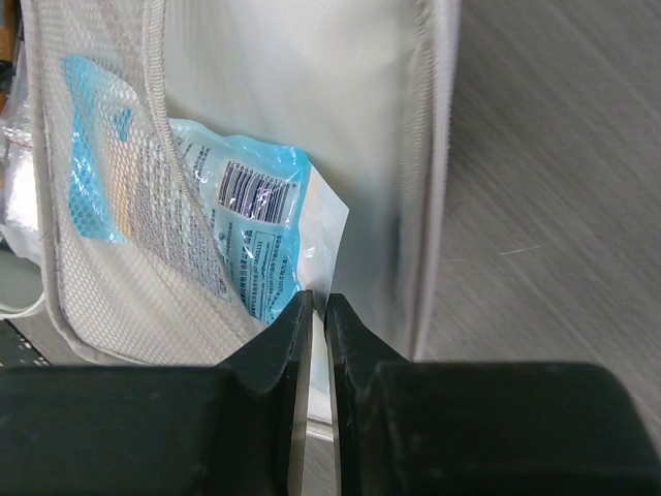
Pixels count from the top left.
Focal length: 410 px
The range from the camera to the spot at (x=261, y=16) is 0.22 metres.
The spot at (x=221, y=138) is at a depth of 0.22 metres.
Relative to the camera, the spot at (x=615, y=94) sits at a depth of 0.26 metres.
The spot at (x=118, y=296) sits 0.23 metres from the camera.
